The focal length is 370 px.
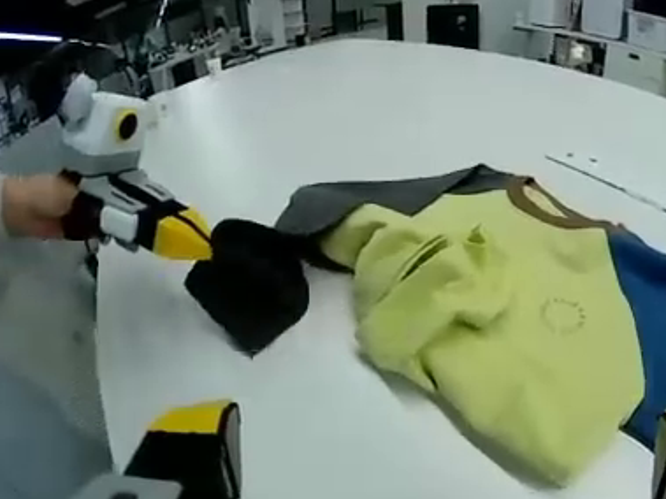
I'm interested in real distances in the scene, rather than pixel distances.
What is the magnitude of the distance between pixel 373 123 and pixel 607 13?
208.7 centimetres

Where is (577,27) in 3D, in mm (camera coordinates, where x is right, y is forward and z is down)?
(1481, 1710, -1496)

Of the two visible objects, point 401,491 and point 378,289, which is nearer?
point 401,491

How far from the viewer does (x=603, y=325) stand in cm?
20.7

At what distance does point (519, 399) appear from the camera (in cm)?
17.5

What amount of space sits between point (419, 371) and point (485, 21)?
9.152 feet

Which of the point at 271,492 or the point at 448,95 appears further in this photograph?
the point at 448,95

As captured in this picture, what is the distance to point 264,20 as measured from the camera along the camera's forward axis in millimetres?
5294

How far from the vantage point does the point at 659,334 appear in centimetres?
18.5

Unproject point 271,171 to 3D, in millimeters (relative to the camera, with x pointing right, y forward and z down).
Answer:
(-90, 511, -107)

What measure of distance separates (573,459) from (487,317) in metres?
0.108

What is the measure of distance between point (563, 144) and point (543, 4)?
222.2 cm

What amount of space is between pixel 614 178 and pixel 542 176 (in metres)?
0.098

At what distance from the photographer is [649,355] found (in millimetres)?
176

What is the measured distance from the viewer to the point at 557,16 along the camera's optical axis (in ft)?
5.779

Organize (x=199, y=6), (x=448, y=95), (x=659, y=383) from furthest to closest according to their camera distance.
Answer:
(x=199, y=6), (x=448, y=95), (x=659, y=383)

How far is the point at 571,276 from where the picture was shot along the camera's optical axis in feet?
0.822

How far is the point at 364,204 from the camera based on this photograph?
0.320 m

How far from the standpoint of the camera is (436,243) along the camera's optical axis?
0.843ft

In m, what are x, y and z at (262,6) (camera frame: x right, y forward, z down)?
(-1.464, 5.176, -3.932)

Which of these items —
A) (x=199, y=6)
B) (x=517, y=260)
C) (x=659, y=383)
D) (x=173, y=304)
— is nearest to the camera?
(x=659, y=383)

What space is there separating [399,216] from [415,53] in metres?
1.077

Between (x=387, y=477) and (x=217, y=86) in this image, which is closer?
(x=387, y=477)
